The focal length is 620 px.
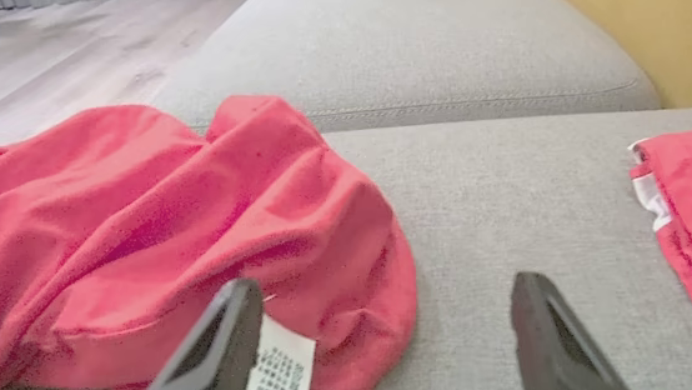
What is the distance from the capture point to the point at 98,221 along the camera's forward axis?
22.9cm

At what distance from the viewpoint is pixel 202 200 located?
22.1 cm

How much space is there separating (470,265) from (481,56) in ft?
1.42

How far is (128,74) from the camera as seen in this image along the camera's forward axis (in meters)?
2.22

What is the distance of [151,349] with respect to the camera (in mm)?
185

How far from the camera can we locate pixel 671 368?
0.667ft

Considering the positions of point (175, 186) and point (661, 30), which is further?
point (661, 30)

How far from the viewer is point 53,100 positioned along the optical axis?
2.04 meters

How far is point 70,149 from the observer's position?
10.75 inches

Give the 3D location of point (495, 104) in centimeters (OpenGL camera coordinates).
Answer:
(14.6, 8.8, -60.4)

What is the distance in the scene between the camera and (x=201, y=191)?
22.1 cm

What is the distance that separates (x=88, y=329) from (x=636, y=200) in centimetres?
25.3

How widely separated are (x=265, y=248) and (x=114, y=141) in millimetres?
119

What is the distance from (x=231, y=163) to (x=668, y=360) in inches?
6.74

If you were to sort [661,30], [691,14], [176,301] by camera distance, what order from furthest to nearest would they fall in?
[661,30] > [691,14] > [176,301]

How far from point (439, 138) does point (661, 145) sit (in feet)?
0.51

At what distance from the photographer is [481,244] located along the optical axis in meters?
0.28

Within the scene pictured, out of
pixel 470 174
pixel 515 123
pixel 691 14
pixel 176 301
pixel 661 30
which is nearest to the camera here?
pixel 176 301

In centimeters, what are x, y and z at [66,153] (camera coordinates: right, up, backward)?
(-12.0, 1.8, -27.2)

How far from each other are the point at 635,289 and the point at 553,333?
0.17 meters

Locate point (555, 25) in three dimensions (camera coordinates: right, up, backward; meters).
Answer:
(0.245, 0.197, -0.727)

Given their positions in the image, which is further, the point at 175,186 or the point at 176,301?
the point at 175,186

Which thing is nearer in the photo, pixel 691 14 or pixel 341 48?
pixel 691 14
